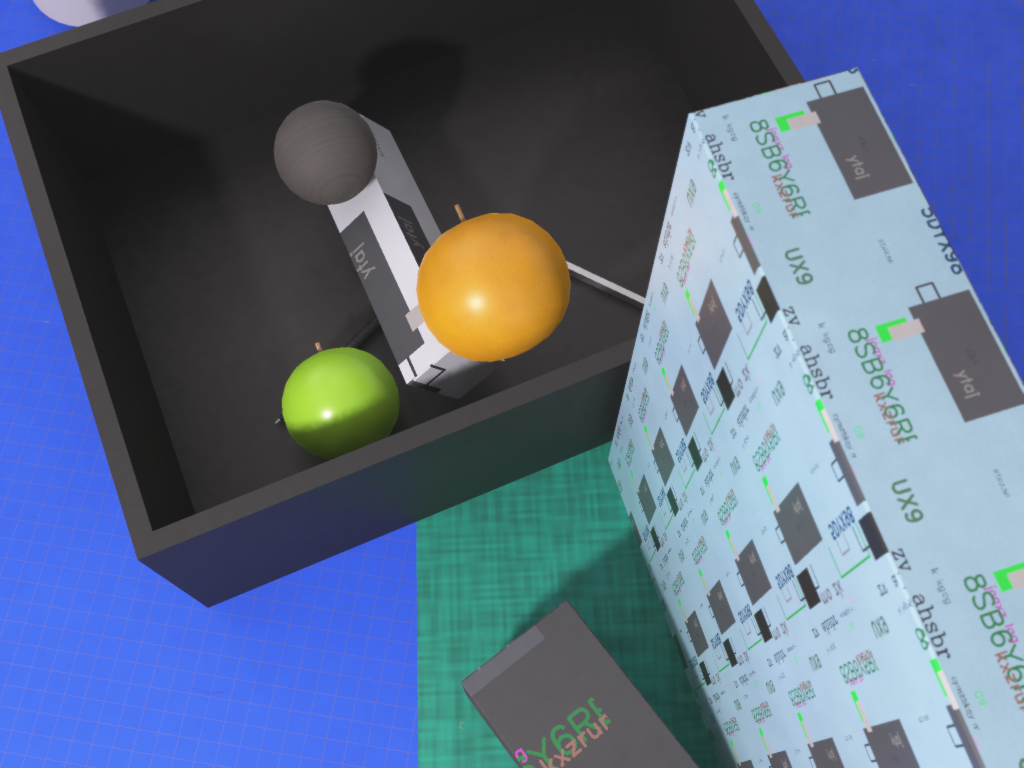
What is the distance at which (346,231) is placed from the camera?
2.086ft

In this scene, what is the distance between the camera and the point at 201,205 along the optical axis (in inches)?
27.57

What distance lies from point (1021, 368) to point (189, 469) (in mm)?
492

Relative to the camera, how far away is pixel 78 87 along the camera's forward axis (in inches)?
24.94

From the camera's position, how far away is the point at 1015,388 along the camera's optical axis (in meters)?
0.293

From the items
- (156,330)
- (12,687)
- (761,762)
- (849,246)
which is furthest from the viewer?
(156,330)

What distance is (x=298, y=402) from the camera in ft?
1.934

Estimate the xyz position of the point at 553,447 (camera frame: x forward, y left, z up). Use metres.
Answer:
(0.607, -0.023, -0.035)

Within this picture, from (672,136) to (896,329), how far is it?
17.36 inches

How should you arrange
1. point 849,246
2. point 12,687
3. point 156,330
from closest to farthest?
1. point 849,246
2. point 12,687
3. point 156,330

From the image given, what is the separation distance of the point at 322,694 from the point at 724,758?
0.213 m

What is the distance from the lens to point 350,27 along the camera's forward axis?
681 millimetres

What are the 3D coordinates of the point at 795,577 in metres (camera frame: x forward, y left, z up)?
(0.356, -0.091, -0.062)

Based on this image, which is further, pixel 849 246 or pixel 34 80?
pixel 34 80

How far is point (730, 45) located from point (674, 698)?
1.204 ft

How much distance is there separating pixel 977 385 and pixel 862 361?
0.100 feet

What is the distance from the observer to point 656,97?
0.727 meters

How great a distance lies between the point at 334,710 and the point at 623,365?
0.793 feet

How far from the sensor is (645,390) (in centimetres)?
49.0

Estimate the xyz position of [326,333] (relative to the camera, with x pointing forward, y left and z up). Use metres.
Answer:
(0.667, 0.112, 0.030)

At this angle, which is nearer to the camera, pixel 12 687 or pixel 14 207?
pixel 12 687

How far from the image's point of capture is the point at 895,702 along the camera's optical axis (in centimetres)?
30.1
